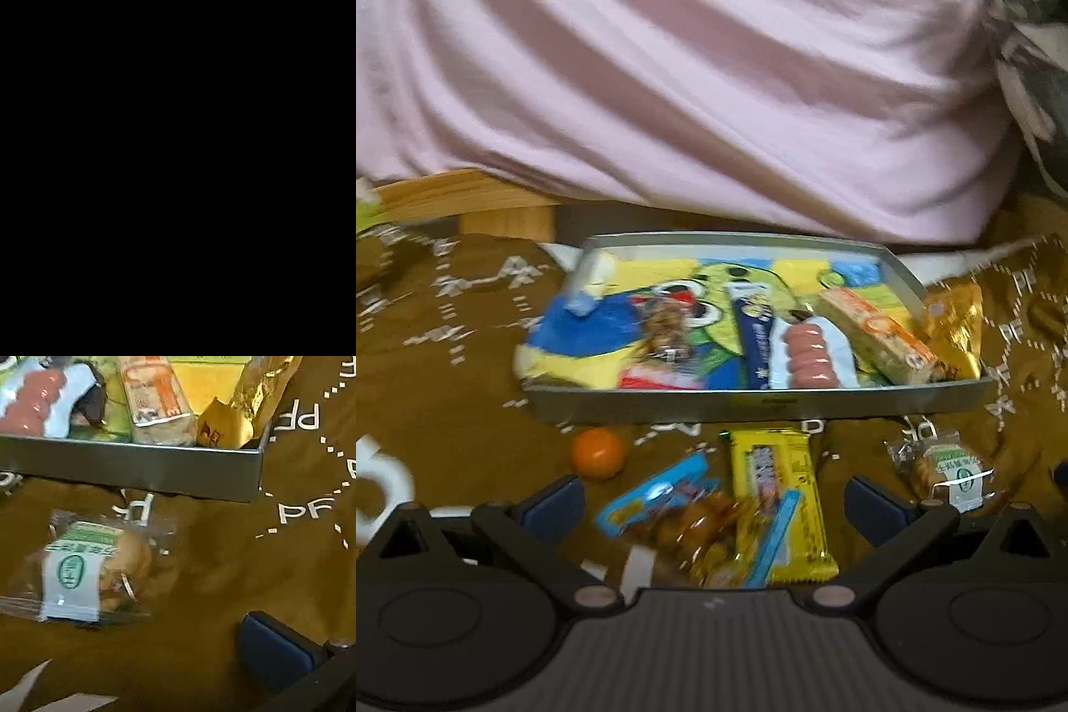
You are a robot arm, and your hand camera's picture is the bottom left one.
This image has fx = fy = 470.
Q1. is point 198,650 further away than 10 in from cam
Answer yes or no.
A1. no

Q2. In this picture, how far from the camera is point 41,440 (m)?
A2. about 0.245 m

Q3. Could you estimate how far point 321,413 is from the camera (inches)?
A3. about 12.4 in

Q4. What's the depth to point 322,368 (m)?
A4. about 0.334 m

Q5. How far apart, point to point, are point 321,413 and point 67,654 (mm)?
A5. about 242 mm

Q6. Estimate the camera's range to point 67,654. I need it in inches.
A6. about 6.8 in

